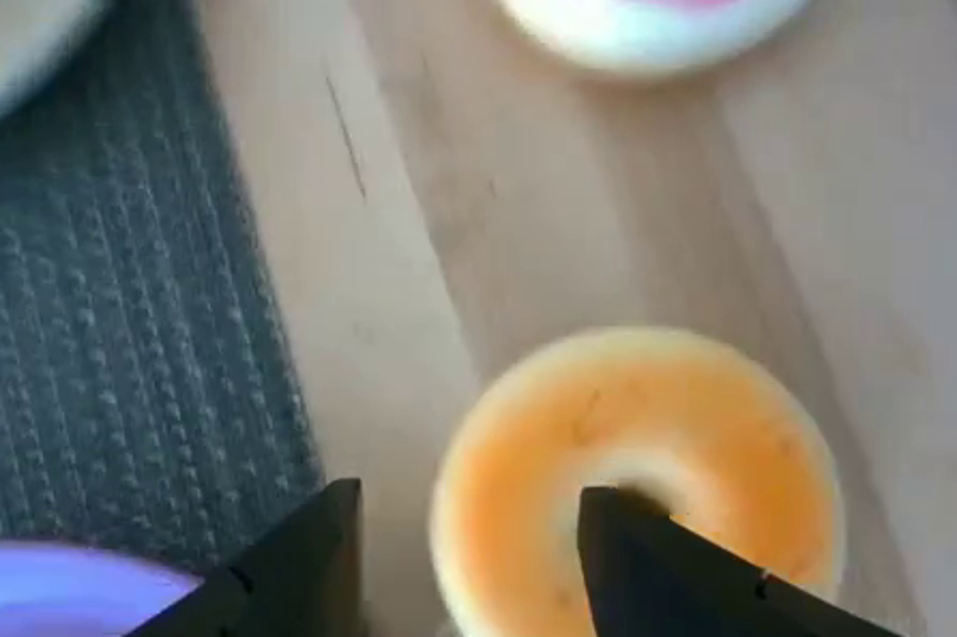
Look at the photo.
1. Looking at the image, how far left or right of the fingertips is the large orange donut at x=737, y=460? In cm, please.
right by 5.6
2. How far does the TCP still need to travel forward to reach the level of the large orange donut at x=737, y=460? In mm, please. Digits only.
33
